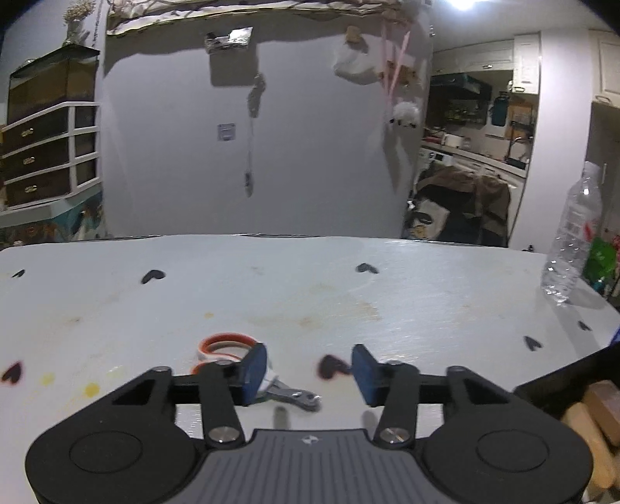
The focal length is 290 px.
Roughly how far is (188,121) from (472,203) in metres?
1.038

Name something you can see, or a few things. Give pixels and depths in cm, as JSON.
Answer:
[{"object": "white table", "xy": [348, 302], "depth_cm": 29.1}]

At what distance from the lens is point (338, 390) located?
0.197 m

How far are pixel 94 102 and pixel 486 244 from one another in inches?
60.14

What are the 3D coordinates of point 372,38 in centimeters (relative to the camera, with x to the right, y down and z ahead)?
(20.4, -79.6, 67.0)

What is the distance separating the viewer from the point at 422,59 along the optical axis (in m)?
0.726

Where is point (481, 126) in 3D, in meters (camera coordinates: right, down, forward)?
(1.717, -1.558, 2.197)

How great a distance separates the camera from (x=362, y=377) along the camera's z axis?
4.54 inches

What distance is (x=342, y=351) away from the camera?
0.232m

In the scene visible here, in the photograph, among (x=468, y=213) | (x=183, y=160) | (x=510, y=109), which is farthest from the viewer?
(x=510, y=109)

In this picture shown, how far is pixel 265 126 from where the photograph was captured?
81.6 centimetres

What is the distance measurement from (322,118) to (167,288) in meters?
0.786

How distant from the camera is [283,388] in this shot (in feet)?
0.632

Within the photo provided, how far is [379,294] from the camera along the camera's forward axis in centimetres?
30.9

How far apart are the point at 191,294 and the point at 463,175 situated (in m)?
1.002

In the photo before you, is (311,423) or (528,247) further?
(528,247)

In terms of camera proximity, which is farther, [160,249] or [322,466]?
[160,249]

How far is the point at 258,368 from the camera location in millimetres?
120
